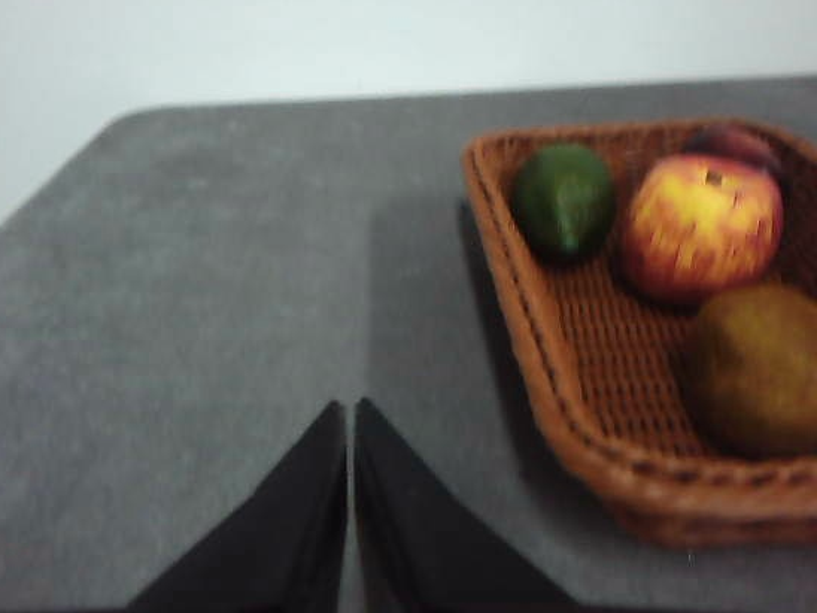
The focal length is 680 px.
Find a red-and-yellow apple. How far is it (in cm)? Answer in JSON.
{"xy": [699, 224], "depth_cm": 30.7}
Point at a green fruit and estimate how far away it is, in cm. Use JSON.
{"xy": [564, 199], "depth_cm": 36.1}
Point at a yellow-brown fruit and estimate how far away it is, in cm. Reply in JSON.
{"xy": [759, 370], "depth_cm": 24.2}
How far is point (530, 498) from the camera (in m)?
0.261
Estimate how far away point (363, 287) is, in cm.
39.6
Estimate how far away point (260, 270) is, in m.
0.419
